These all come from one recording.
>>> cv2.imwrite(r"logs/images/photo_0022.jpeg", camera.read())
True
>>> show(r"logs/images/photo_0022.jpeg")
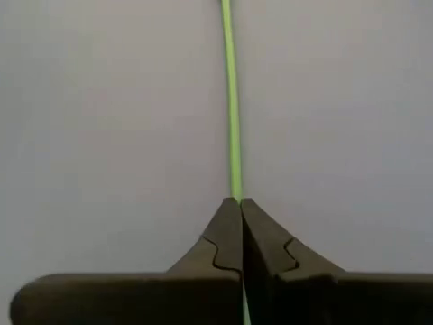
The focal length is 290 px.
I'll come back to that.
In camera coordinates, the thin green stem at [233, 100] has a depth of 11 cm.
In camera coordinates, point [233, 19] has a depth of 12 cm.
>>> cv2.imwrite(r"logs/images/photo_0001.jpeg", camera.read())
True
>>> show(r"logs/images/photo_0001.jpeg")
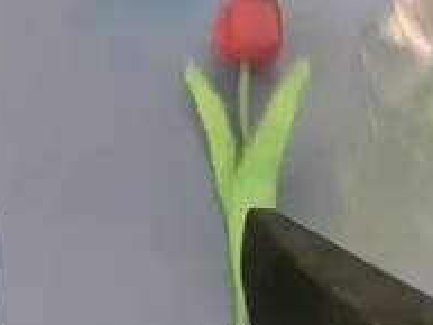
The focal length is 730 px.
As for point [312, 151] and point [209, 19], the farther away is point [209, 19].
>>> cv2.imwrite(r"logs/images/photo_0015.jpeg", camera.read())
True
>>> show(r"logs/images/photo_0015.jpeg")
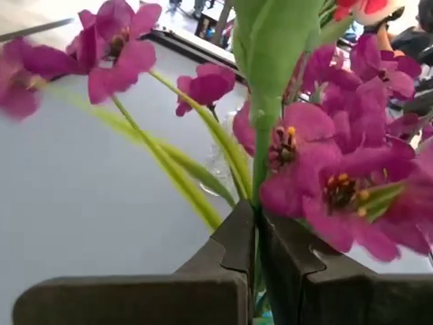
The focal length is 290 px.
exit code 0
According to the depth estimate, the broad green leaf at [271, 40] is 9 cm from the camera.
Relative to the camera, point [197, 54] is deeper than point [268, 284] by 70 cm.
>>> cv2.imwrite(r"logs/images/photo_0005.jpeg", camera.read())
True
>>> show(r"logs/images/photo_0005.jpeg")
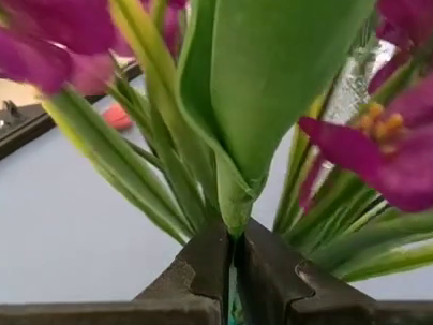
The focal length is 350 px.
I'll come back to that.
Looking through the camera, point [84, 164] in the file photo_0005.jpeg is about 39 cm away.
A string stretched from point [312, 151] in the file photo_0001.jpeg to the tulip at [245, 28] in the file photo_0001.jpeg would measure 7 cm.
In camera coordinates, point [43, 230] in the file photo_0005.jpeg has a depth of 34 cm.
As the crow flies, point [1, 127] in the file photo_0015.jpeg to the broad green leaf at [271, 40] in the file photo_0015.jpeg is 42 cm.
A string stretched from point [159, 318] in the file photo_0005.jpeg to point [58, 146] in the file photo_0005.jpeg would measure 42 cm.
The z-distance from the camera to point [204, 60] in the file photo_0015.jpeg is 78 cm.
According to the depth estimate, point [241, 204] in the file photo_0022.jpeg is 10 cm from the camera.
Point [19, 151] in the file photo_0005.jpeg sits 41 cm from the camera.
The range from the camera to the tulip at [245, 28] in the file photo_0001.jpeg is 36 cm.
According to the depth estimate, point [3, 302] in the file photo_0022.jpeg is 8 cm from the camera.
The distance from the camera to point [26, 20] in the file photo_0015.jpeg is 236 cm.
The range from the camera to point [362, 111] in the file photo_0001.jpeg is 24 cm.
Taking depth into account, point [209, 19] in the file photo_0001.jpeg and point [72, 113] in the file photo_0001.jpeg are 10 cm apart.
